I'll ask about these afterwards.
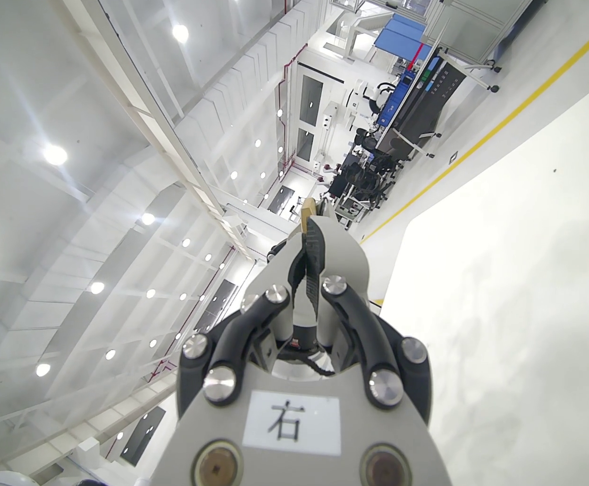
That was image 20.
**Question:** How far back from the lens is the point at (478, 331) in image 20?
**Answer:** 0.293 m.

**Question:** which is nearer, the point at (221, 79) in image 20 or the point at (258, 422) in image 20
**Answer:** The point at (258, 422) in image 20.

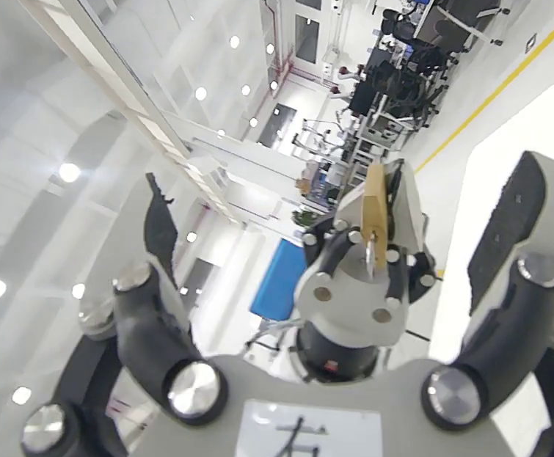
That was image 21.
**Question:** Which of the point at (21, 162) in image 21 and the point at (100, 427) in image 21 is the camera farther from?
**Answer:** The point at (21, 162) in image 21.

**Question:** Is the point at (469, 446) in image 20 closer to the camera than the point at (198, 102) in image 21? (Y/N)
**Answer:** Y.

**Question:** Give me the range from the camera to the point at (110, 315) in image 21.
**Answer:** 0.104 m.

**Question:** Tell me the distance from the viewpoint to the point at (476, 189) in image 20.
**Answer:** 0.428 m.

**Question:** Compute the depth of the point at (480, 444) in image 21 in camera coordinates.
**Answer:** 0.070 m.

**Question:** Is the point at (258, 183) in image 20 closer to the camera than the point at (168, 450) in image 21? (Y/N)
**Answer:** N.

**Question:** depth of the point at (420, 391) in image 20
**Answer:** 0.075 m.

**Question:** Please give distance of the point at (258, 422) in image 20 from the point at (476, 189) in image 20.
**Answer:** 0.544 m.

